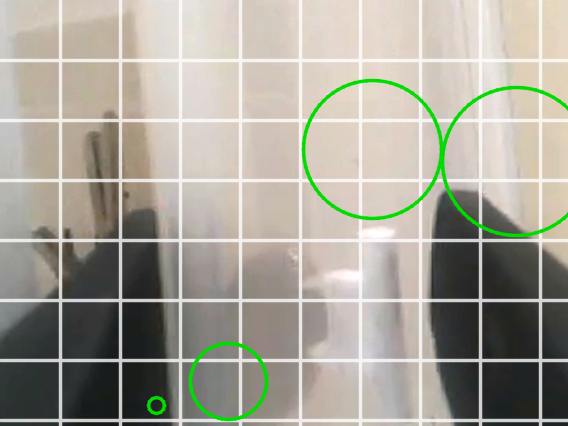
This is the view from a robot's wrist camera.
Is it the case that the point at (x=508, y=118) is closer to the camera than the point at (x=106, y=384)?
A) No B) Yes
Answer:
A) No
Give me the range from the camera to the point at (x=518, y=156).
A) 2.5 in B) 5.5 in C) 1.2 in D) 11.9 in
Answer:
D) 11.9 in
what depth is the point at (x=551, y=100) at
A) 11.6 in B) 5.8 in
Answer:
A) 11.6 in
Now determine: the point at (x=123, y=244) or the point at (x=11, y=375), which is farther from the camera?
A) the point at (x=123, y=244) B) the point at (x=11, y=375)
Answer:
A) the point at (x=123, y=244)
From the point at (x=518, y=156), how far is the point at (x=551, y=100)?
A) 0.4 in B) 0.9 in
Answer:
B) 0.9 in
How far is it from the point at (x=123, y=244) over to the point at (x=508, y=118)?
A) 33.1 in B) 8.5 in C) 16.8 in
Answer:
B) 8.5 in
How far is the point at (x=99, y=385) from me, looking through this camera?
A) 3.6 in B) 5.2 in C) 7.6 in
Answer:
A) 3.6 in
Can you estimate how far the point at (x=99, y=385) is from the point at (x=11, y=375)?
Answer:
0.4 in
